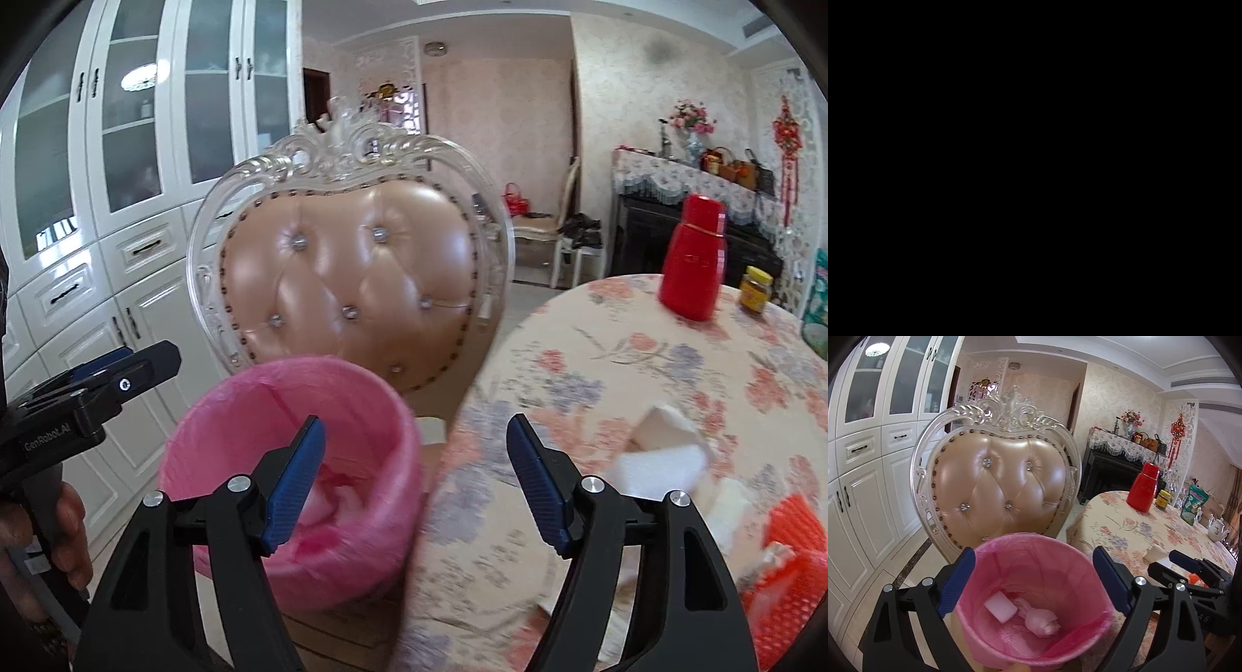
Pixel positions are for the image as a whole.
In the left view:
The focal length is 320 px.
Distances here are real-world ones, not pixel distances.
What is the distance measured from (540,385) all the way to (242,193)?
53.6 cm

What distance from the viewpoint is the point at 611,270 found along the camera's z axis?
80.98 inches

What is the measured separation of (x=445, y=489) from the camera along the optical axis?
0.235 m

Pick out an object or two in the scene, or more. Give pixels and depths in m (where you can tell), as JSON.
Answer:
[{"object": "red flask", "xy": [693, 264]}, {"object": "yellow-lidded jar", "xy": [755, 289]}, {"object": "bin", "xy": [336, 568], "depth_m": 0.151}, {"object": "floral-cloth table", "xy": [648, 372], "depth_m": 0.332}]

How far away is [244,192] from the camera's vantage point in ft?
1.446

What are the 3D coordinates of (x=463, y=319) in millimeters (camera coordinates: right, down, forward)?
(82, -36, 534)

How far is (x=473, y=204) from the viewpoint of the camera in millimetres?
477

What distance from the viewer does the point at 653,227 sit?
1616 mm

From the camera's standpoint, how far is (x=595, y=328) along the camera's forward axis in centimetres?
43.0

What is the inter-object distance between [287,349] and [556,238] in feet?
7.945

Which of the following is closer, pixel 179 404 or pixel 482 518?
pixel 482 518

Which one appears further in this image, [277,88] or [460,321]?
[277,88]

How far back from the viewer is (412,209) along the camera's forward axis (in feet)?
1.506

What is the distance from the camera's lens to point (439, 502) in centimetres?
22.6

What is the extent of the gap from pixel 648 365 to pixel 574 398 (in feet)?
0.484

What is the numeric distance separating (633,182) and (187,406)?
290.0cm

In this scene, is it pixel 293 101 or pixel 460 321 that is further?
pixel 293 101

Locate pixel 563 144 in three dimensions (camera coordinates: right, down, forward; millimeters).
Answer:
(1720, -2290, 2908)
